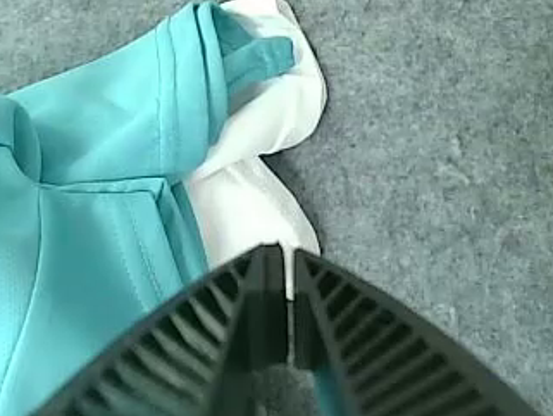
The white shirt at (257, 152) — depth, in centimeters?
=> 27 cm.
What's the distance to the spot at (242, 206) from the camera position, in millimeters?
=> 263 mm.
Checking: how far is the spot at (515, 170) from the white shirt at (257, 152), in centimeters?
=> 10 cm.
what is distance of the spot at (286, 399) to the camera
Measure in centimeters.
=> 28 cm.
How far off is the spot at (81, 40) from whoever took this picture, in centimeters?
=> 31 cm.
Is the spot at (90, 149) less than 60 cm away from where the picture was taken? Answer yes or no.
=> Yes.
